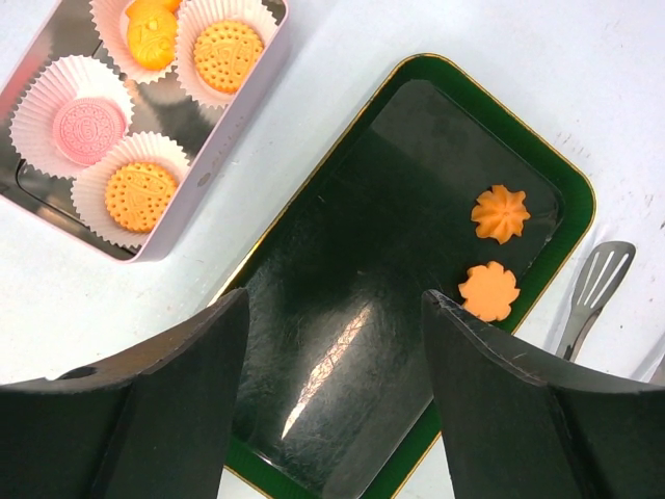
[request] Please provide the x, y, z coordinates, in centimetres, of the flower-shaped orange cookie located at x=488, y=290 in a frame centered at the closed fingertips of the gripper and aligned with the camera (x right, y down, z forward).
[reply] (10.9, 1.0, 14.0)
